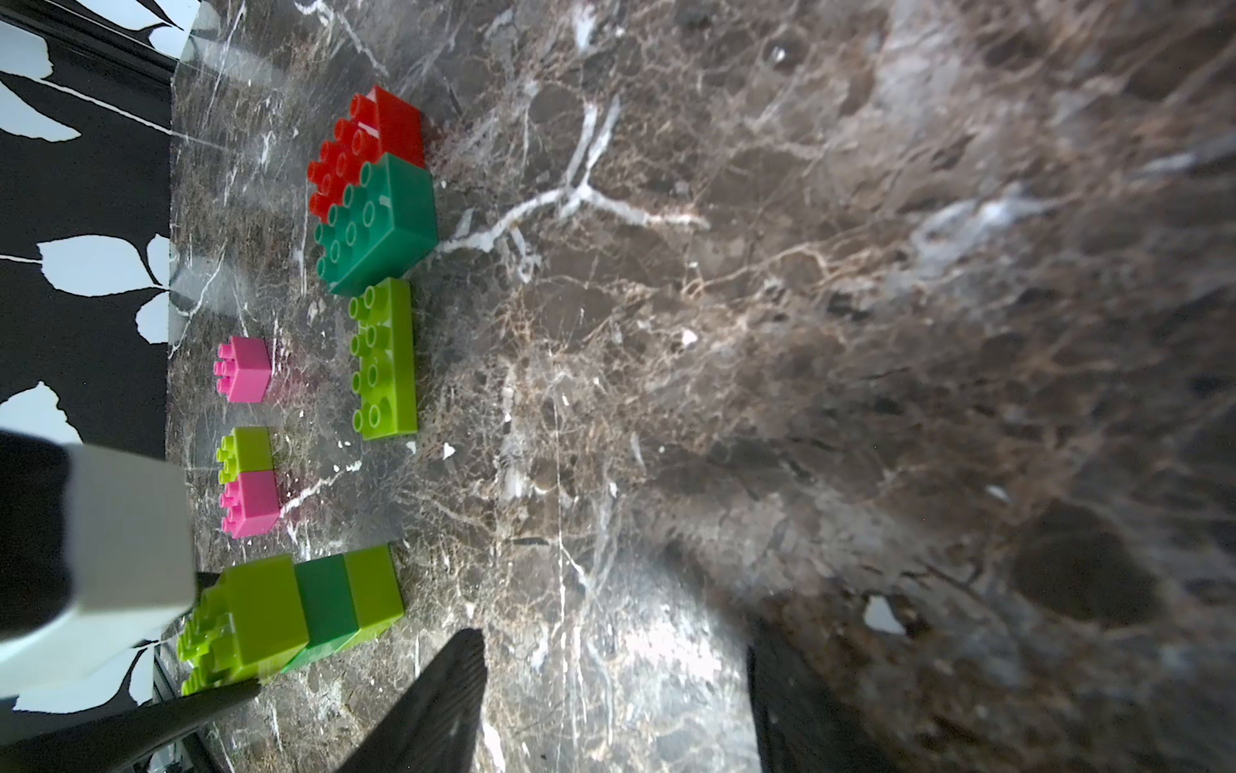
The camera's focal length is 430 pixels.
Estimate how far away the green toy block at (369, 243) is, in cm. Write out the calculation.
Actual size ≈ 6.9 cm
Opposite edges: (331, 292), (426, 171)
Size in pixels = √((426 − 331)² + (292 − 171)²) = 154 px
Depth = focal length × actual size / size in pixels = 430 × 6.9 / 154 = 19.3 cm
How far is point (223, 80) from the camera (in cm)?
40.9
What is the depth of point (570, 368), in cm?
13.5
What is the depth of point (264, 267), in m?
0.33
